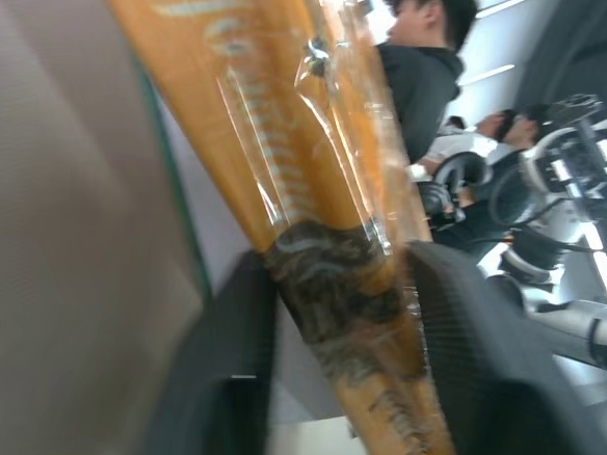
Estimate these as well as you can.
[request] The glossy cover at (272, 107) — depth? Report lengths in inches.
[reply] About 2.6 in from the camera.
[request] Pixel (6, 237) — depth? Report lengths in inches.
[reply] About 2.7 in from the camera.
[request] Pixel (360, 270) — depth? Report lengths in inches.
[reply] About 3.1 in from the camera.
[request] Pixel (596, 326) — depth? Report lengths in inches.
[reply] About 15.4 in from the camera.
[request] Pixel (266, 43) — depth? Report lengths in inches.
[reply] About 2.5 in from the camera.
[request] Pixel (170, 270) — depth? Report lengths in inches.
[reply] About 4.2 in from the camera.
